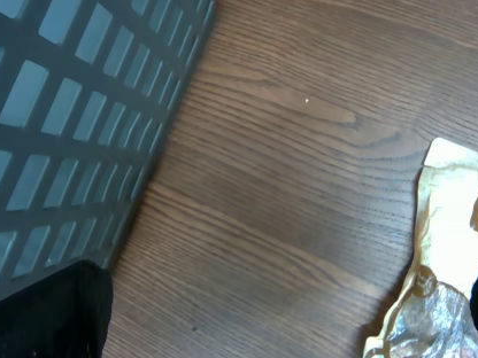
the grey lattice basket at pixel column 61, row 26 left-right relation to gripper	left
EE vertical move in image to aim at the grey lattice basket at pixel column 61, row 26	up
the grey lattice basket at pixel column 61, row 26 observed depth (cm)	15
